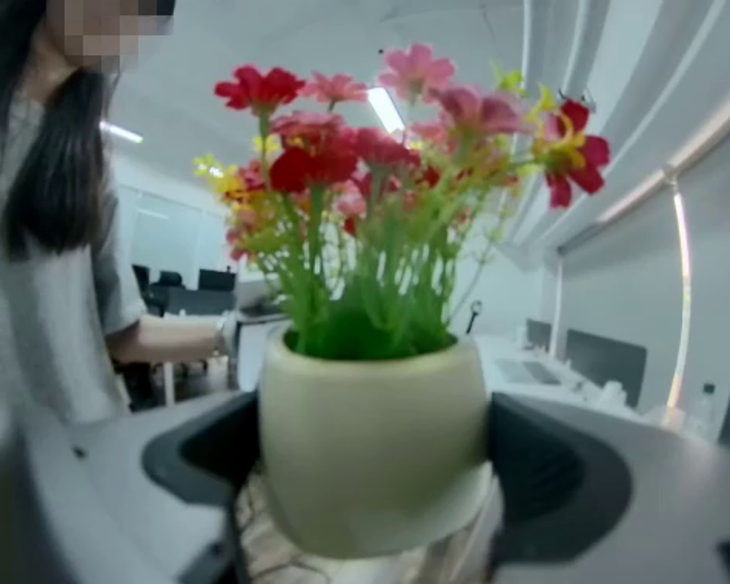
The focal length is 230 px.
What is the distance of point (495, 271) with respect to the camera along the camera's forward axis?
3130 mm

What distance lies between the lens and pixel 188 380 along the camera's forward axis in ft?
7.01

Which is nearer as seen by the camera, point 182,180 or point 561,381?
point 561,381

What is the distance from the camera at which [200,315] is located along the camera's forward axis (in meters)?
1.80

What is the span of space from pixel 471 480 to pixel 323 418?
6.9 cm

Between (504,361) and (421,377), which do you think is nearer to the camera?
(421,377)

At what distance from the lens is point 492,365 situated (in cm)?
129.5

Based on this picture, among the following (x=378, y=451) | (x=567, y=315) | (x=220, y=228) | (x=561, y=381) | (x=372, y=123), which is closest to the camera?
(x=378, y=451)

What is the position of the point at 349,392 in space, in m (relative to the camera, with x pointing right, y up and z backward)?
(-0.005, -0.031, -0.067)

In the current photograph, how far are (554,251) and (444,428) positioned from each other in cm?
301.3

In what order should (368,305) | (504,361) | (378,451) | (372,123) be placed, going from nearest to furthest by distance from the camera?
(378,451) < (368,305) < (504,361) < (372,123)

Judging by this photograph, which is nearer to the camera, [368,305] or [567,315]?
[368,305]

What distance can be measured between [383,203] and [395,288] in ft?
0.11

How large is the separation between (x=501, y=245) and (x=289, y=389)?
148.64 inches

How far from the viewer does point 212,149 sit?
3161 mm

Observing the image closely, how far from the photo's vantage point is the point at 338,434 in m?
0.07

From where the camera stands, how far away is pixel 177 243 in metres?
3.53

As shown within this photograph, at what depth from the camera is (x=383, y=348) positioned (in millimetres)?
92

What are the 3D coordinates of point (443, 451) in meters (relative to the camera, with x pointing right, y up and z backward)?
(0.027, -0.056, -0.070)

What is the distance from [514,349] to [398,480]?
213.4cm

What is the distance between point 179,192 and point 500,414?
207.02 inches

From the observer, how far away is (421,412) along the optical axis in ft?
0.22

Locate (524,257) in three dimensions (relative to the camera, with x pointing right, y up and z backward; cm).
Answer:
(229.6, 48.7, -293.5)
